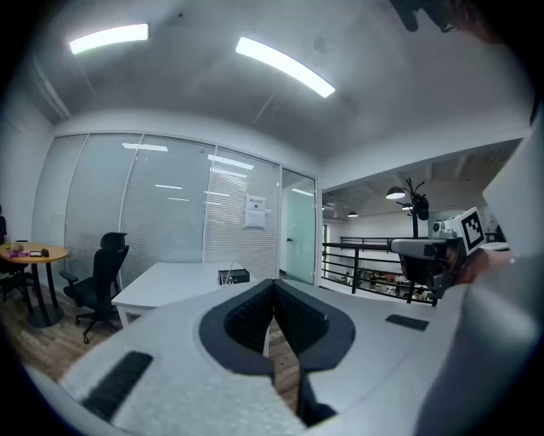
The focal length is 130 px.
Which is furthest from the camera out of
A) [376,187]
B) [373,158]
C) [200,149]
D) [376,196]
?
[376,196]

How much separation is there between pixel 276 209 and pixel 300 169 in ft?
3.470

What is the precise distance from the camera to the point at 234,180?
5.850ft

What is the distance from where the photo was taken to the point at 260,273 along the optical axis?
1.839 metres

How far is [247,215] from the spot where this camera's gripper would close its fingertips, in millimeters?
1762

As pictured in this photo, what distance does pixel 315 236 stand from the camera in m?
2.554

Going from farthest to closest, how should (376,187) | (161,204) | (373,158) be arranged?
(376,187) > (373,158) > (161,204)

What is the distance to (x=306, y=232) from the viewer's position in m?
2.463

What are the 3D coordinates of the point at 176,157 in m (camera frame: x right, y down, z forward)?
(-1.275, -0.789, 1.387)

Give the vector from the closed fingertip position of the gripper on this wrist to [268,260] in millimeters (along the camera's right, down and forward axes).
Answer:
(-70, 614, 1820)

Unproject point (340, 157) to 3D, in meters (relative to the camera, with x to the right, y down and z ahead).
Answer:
(1.451, -1.278, 2.396)

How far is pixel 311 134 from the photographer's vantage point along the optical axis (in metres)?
2.730

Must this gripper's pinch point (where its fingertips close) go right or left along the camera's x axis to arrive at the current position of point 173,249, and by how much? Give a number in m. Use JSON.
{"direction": "left", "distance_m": 1.198}

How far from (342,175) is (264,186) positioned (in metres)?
1.603

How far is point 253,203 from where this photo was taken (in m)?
1.894

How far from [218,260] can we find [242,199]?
0.899m

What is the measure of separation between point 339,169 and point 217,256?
8.992ft

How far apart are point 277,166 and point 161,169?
1.798 meters

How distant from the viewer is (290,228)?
229.3cm

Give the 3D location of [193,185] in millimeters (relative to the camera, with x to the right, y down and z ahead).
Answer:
(-1025, -416, 1492)

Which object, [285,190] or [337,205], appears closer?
[285,190]

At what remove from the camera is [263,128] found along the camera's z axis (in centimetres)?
211.9

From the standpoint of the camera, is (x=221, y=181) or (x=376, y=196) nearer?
(x=221, y=181)

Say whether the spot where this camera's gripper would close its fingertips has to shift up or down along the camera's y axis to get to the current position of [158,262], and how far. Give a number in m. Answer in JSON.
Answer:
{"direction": "down", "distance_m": 0.484}

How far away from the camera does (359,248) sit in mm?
2037

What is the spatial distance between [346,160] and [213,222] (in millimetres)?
2664

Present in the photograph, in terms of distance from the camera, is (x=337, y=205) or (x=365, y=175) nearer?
(x=365, y=175)
